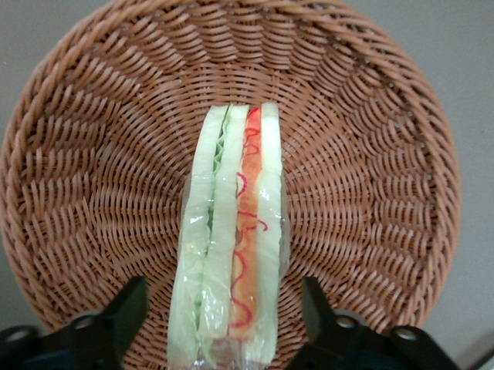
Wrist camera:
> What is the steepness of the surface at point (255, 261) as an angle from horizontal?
About 33°.
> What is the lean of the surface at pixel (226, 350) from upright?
About 80°.
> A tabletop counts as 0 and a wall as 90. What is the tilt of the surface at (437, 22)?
About 0°.
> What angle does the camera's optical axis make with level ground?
About 80°.
